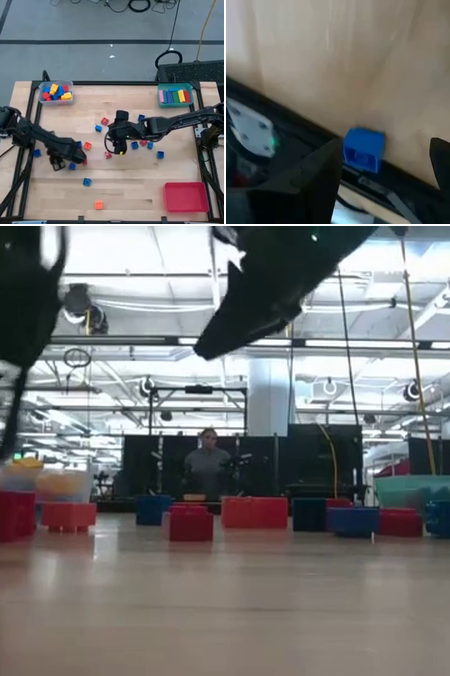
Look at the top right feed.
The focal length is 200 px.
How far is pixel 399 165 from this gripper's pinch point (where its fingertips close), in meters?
0.105

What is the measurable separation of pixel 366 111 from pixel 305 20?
0.080 metres

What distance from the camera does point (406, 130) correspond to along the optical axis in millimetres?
159

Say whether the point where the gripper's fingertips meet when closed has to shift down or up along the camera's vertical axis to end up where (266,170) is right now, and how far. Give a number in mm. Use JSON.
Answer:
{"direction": "down", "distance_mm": 29}

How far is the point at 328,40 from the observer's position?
0.134 meters

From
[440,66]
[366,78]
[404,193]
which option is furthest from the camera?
[404,193]

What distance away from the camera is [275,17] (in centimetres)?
14.2

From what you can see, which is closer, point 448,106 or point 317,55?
point 448,106

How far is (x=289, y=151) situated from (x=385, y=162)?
3.78 inches

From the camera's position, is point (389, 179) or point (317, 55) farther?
point (389, 179)

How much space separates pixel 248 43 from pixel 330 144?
128 mm

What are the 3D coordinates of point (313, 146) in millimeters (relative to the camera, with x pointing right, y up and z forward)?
(-23, -33, 199)

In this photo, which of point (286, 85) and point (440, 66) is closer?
point (440, 66)

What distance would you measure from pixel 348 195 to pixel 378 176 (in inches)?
5.19

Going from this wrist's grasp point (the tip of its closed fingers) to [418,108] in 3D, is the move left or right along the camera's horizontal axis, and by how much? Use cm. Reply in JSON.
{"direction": "right", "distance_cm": 3.2}

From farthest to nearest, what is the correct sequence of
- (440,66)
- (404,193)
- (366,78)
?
(404,193)
(366,78)
(440,66)

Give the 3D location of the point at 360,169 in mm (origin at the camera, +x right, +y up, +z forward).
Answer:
(22, -57, 200)

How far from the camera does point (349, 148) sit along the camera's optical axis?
173 millimetres

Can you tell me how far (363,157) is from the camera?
6.80 inches

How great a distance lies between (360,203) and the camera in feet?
1.045

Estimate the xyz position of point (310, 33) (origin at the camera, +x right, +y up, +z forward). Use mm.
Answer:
(-17, 52, 137)

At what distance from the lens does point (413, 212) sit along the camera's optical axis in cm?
18.4

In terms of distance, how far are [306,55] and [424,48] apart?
85 millimetres

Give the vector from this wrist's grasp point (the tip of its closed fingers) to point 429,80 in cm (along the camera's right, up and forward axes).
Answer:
(3.1, 3.9, 1.0)

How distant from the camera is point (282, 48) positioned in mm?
161

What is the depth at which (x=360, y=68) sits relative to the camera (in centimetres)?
13.7

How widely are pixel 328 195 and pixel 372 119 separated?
9.6 cm
